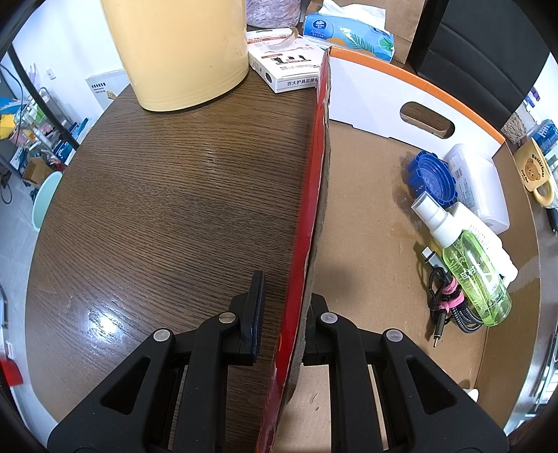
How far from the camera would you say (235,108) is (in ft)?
0.604

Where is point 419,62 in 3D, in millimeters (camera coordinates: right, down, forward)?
(253, -285, 241)

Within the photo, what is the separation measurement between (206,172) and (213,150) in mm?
22

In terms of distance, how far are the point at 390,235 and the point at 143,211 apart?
0.188 meters

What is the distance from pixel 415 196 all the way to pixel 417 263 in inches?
2.34

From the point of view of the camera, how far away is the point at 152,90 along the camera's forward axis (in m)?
0.154

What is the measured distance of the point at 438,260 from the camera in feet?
0.415

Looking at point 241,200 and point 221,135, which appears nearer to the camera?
point 241,200

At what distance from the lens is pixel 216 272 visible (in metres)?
0.132

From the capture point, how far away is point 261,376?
109 millimetres

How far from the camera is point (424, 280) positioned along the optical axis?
135mm

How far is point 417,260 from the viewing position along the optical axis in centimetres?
14.0

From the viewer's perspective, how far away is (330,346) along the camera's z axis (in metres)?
0.067

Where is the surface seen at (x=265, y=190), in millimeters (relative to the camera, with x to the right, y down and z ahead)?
(-9, -22, 154)

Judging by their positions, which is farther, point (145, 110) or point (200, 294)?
point (145, 110)

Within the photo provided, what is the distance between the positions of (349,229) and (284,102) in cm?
13.6

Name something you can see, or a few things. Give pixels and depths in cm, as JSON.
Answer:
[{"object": "box wall", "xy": [319, 181], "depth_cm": 7.9}, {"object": "table", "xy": [174, 195], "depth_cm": 14.9}]

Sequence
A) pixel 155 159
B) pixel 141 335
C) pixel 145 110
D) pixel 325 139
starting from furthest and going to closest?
1. pixel 145 110
2. pixel 155 159
3. pixel 141 335
4. pixel 325 139
